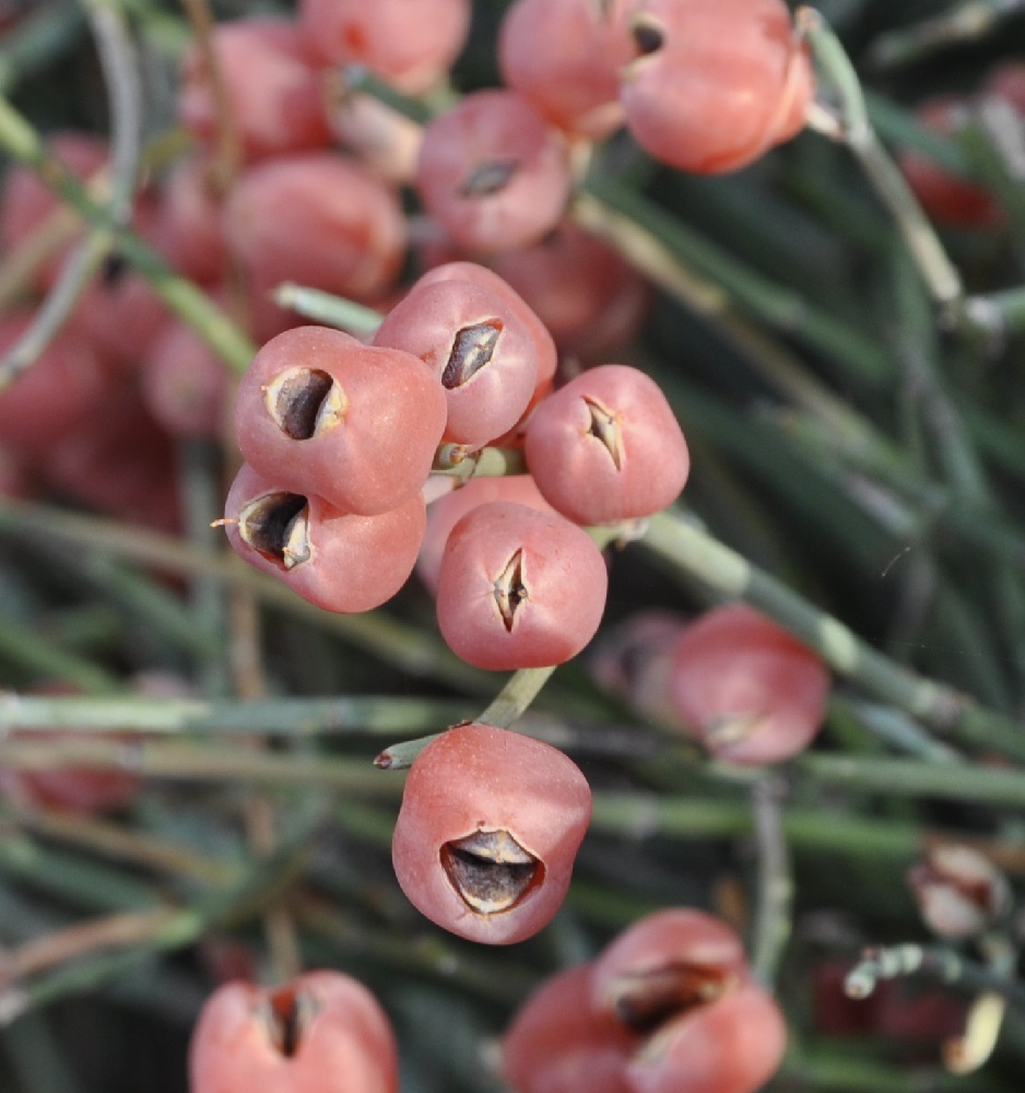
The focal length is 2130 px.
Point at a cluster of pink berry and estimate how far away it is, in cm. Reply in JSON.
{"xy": [390, 439], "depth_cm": 8.0}
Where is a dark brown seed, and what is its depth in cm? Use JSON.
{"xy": [489, 870], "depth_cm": 8.5}
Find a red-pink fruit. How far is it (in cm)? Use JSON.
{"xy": [490, 833], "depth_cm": 8.4}
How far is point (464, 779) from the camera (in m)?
0.08
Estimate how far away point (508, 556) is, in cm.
8.6
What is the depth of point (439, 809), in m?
0.08
